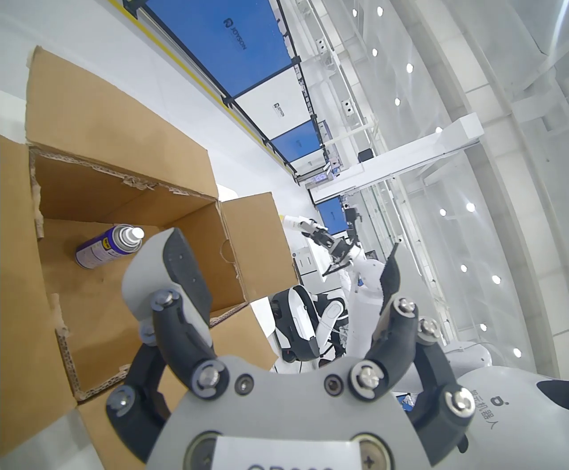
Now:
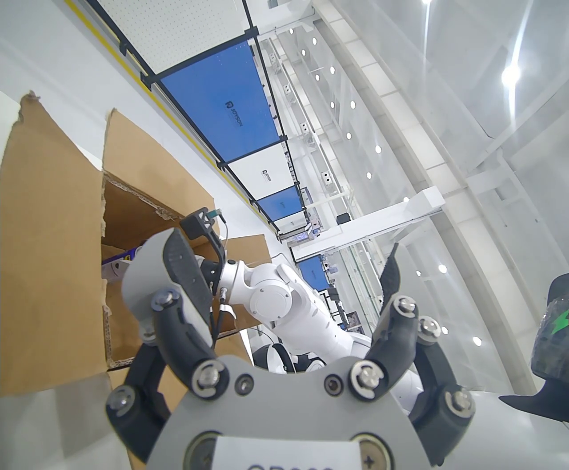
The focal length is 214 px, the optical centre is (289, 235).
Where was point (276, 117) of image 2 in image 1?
[287, 35]
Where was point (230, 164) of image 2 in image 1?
[237, 99]
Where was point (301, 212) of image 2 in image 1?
[319, 150]
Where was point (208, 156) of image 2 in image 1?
[212, 92]
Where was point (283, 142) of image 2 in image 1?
[296, 66]
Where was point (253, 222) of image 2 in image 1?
[268, 165]
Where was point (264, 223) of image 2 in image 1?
[280, 165]
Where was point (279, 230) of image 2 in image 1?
[296, 172]
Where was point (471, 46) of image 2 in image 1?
out of view
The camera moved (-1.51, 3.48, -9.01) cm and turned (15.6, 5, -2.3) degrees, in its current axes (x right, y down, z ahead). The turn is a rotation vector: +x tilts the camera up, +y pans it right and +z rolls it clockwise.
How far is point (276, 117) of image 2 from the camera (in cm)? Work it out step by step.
Same point in image 1: (287, 35)
Lens distortion: too large to triangulate
Estimated depth ≈ 282.8 cm
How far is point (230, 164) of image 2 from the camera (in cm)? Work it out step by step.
Same point in image 1: (237, 99)
Lens distortion: small
With the camera's turn undone = (237, 99) rotated by (-15.6, -5, 2.3) degrees = (228, 166)
Shift in x = 228 - 230 = -2 px, too small to triangulate
Estimated depth ≈ 337.2 cm
